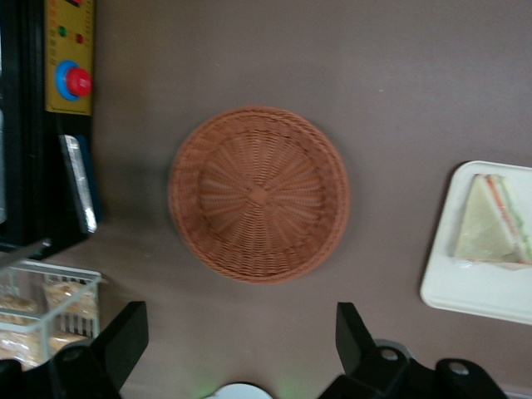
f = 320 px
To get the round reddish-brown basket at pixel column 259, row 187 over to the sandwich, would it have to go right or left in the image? Right
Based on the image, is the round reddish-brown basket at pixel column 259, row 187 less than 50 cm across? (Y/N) Y
